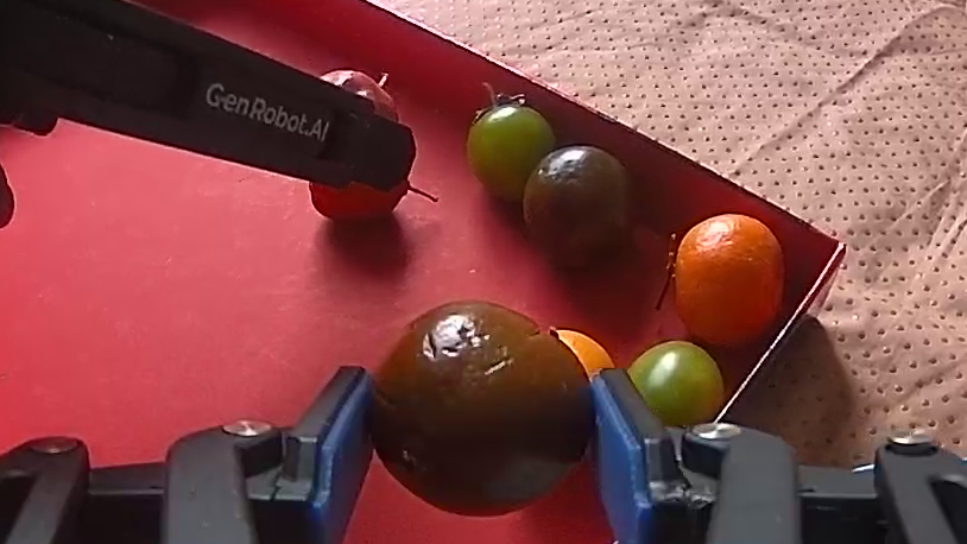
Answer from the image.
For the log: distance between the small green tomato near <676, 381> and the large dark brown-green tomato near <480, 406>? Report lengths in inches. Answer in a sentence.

Measured point to point, the small green tomato near <676, 381> and the large dark brown-green tomato near <480, 406> are 4.4 in apart.

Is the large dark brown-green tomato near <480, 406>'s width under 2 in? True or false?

true

